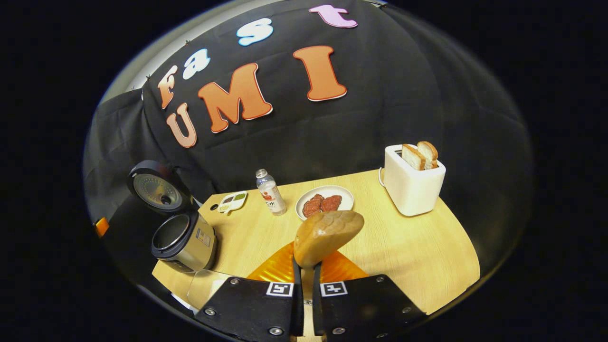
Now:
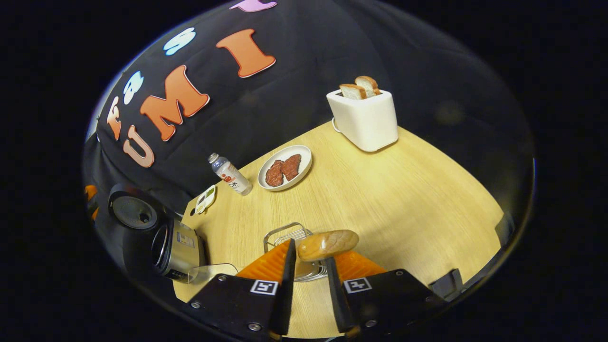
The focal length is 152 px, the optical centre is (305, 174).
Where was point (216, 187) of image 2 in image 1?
[247, 194]
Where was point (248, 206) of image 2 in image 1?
[277, 227]
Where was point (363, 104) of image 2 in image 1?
[419, 175]
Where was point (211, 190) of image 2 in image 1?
[241, 194]
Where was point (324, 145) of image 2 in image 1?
[365, 194]
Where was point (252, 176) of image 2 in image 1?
[288, 199]
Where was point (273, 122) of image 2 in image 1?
[325, 154]
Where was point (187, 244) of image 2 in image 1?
[204, 242]
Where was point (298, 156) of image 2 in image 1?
[339, 197]
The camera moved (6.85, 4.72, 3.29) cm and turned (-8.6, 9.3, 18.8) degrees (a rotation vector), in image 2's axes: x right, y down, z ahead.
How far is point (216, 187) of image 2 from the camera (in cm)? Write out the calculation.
In image 1: (247, 194)
Lens distortion: too large to triangulate
Depth ≈ 69.8 cm
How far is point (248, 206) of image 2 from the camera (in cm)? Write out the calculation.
In image 1: (277, 227)
Lens distortion: too large to triangulate
Depth ≈ 45.5 cm
